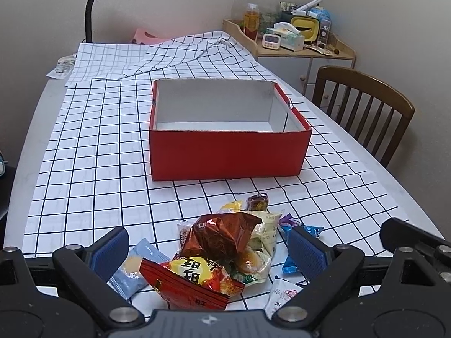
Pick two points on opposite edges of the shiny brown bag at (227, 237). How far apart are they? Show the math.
Real size ≈ 7.4 cm
Edges: (191, 229), (248, 242)
Size in pixels = √((248 − 191)² + (242 − 229)²) = 58 px
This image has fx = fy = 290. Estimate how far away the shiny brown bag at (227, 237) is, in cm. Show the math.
Distance from the camera = focal length × real size ÷ size in pixels = 290 × 7.4 ÷ 58 = 37.0 cm
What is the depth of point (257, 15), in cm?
113.3
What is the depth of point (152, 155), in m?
0.48
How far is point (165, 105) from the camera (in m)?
0.65
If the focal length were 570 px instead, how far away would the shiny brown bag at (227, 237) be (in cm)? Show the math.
Distance from the camera = focal length × real size ÷ size in pixels = 570 × 7.4 ÷ 58 = 72.7 cm
